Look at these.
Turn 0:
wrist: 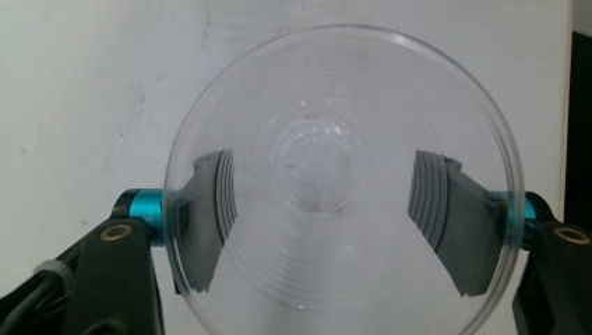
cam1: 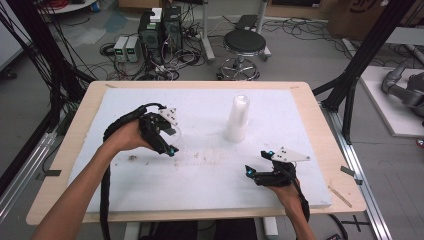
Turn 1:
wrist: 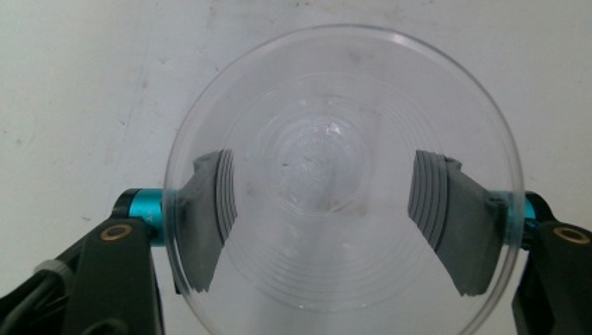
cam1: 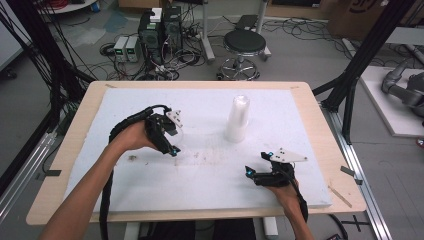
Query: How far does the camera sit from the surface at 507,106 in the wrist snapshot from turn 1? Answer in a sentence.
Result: The photo places the surface at 507,106 in the wrist snapshot from turn 1 at a depth of 7.4 inches.
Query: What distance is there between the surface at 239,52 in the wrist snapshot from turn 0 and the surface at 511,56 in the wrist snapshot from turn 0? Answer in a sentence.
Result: The straight-line distance between the surface at 239,52 in the wrist snapshot from turn 0 and the surface at 511,56 in the wrist snapshot from turn 0 is 7.8 inches.
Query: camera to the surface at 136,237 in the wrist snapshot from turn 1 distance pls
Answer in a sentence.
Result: The range from the camera to the surface at 136,237 in the wrist snapshot from turn 1 is 2.7 inches.
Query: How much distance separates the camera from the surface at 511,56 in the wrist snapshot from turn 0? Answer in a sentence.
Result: The surface at 511,56 in the wrist snapshot from turn 0 has a depth from the camera of 8.6 inches.
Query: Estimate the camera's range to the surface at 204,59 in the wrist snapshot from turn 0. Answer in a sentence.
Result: Seen from the camera, the surface at 204,59 in the wrist snapshot from turn 0 lies at a depth of 8.8 inches.
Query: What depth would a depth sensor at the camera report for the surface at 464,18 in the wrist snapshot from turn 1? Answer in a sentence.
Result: Seen from the camera, the surface at 464,18 in the wrist snapshot from turn 1 lies at a depth of 7.6 inches.
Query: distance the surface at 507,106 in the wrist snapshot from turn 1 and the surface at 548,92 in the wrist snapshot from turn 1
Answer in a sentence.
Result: A straight line from the surface at 507,106 in the wrist snapshot from turn 1 to the surface at 548,92 in the wrist snapshot from turn 1 would be 1.0 inches long.
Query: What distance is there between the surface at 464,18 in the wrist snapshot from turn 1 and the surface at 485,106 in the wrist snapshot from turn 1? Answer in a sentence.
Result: distance from the surface at 464,18 in the wrist snapshot from turn 1 to the surface at 485,106 in the wrist snapshot from turn 1 is roughly 2.3 inches
